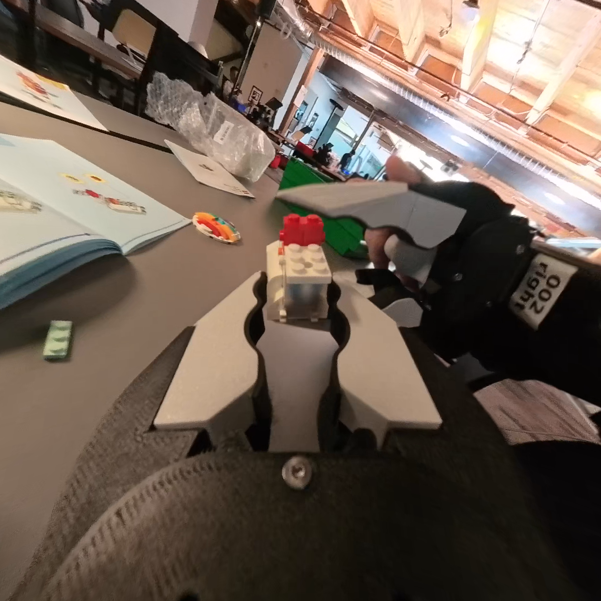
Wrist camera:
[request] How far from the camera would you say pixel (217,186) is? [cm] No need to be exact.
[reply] 47 cm
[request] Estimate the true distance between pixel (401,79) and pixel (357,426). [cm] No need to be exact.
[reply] 687 cm
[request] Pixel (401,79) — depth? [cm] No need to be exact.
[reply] 498 cm
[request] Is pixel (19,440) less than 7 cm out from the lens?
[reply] No
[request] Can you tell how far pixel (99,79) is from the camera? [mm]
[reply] 2830 mm
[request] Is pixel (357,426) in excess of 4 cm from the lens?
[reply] Yes
